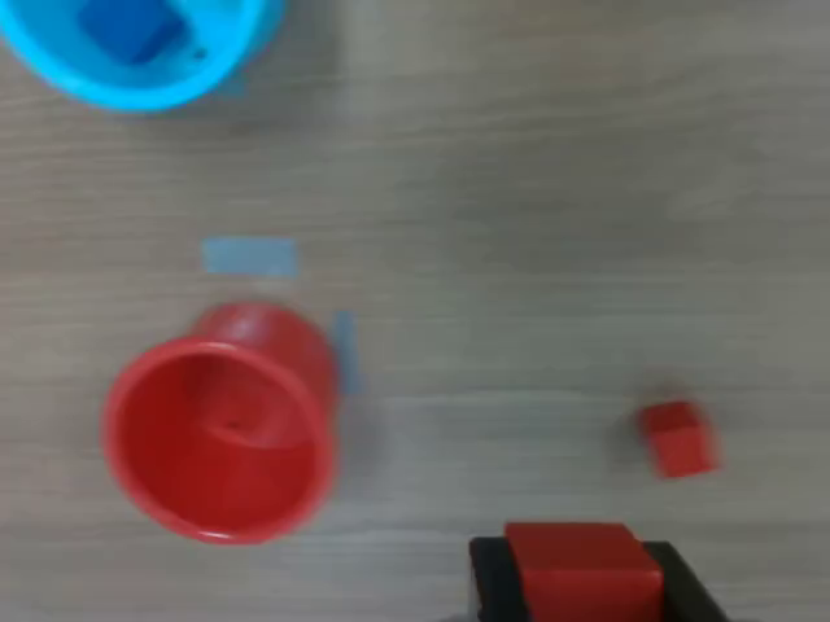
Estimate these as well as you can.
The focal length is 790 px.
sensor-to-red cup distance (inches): 15.4
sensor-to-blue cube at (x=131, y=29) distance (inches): 12.3
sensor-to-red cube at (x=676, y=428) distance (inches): 14.3
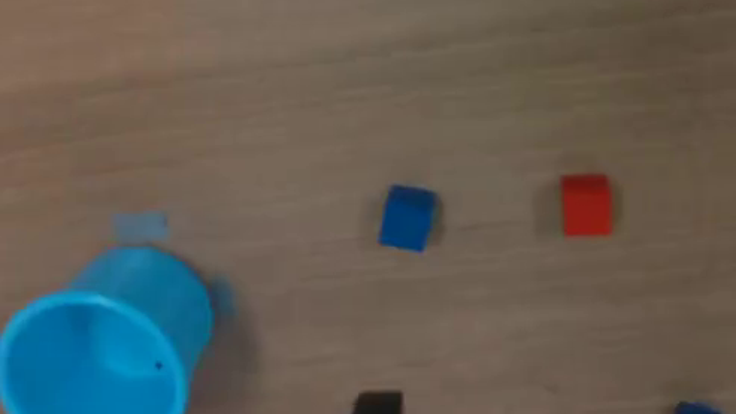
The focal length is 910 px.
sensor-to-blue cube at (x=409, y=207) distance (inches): 19.5
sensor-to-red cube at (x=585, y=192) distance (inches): 19.2
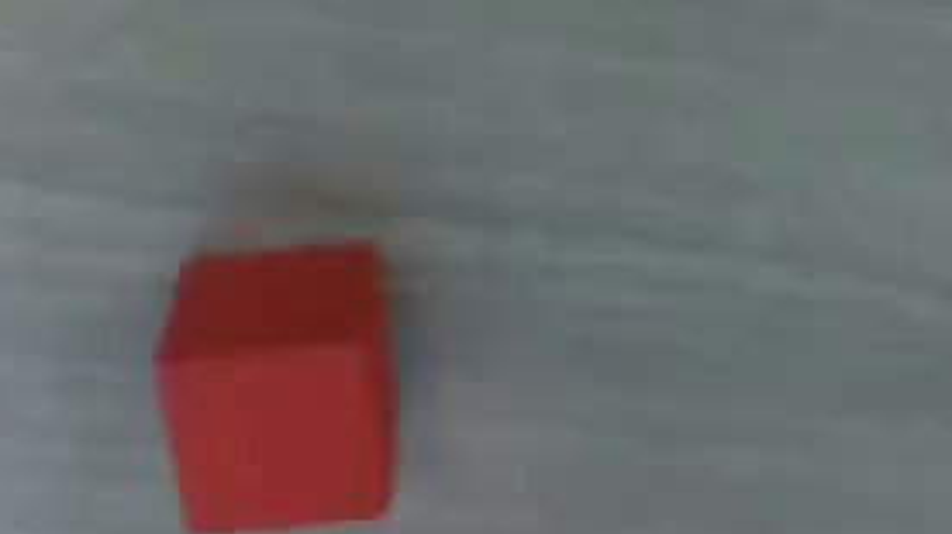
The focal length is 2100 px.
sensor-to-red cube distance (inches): 9.8
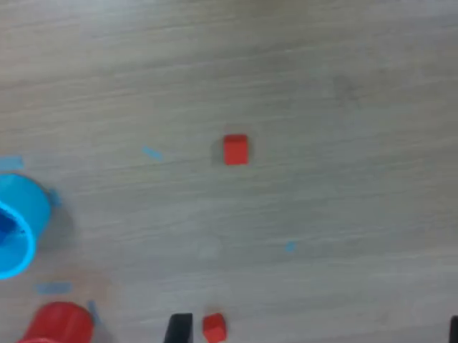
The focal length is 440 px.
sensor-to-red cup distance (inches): 21.4
